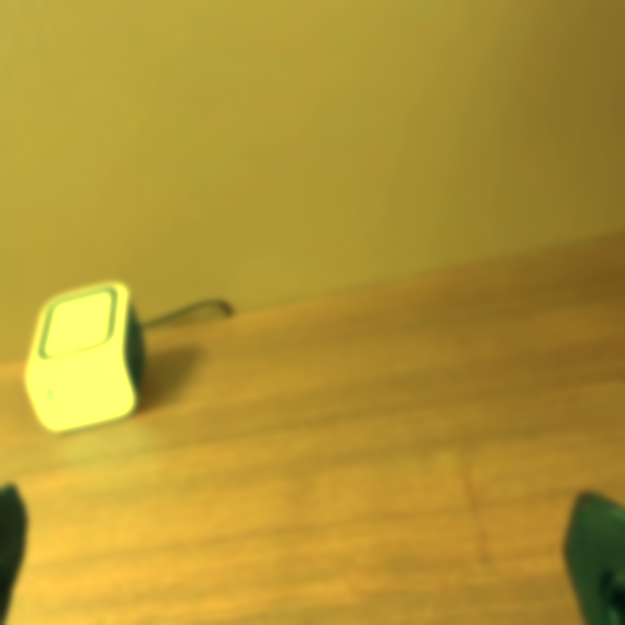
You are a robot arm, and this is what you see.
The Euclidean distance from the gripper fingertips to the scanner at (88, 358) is 430 mm.
